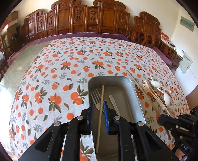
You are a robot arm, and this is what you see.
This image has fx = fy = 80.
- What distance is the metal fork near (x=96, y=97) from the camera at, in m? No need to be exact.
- 0.21 metres
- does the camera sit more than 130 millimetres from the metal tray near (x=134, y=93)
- yep
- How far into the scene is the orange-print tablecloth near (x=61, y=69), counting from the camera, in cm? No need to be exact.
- 28 centimetres
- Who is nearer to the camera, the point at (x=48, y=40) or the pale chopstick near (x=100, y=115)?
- the pale chopstick near (x=100, y=115)
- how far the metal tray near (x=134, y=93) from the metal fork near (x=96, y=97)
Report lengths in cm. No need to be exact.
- 11 centimetres
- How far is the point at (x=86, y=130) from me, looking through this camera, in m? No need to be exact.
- 0.06 metres
